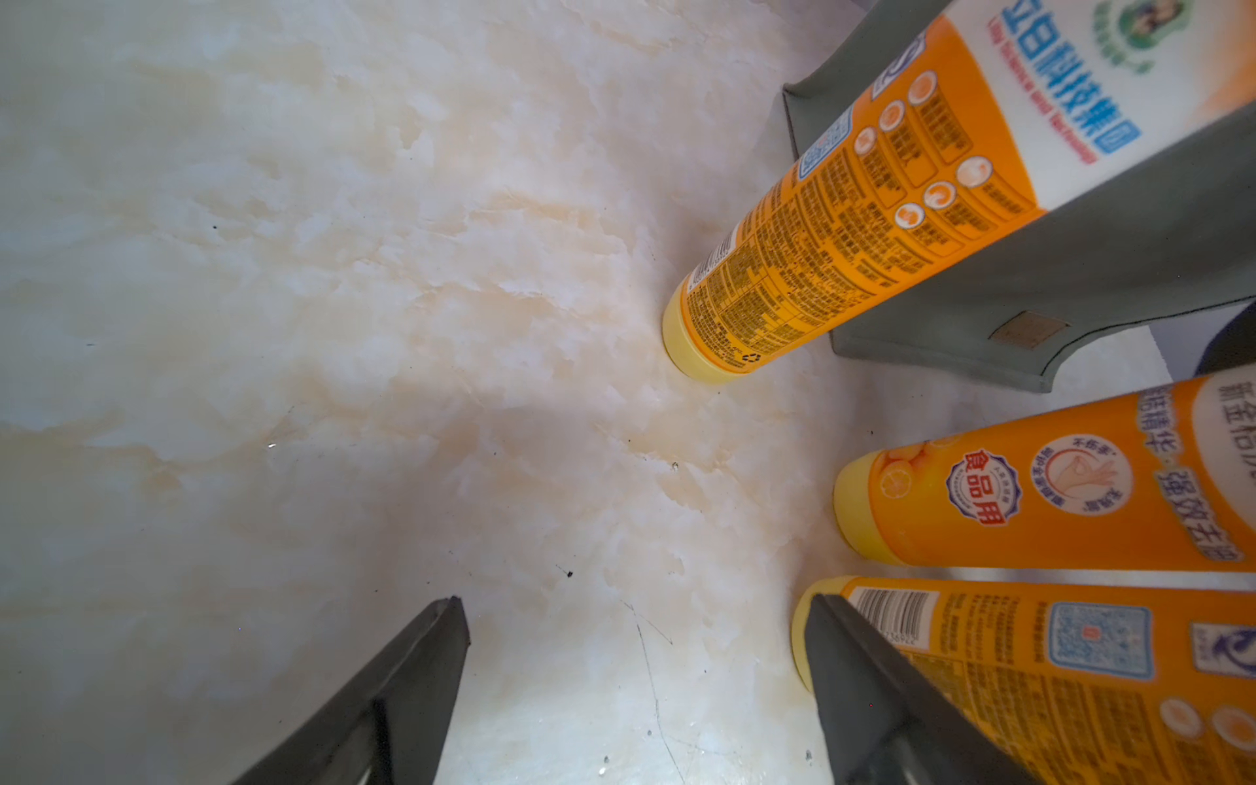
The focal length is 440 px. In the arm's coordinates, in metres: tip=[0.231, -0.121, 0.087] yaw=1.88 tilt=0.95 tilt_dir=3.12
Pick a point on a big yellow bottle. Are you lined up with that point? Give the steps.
Big yellow bottle: at (1031, 96)
Spot straight below the gripper: (548, 607)
Gap right in the picture ~ 0.056 m
Gap up in the picture ~ 0.092 m
Picture right, in the arm's axes = (cos(yaw), sin(yaw)) = (cos(1.88), sin(1.88)) = (-0.304, 0.953)
Picture up, in the arm's axes = (-sin(yaw), cos(yaw)) = (-0.953, -0.304)
Move = gap right * picture right + gap up * picture up = 0.056 * (-0.304, 0.953) + 0.092 * (-0.953, -0.304) = (-0.105, 0.025) m
New position = tip + move = (0.231, -0.121) + (-0.105, 0.025) = (0.126, -0.096) m
Length of the move = sqrt((-0.105)**2 + 0.025**2) = 0.108 m
Lined up (within 0.02 m)? 0.108 >= 0.02, so no
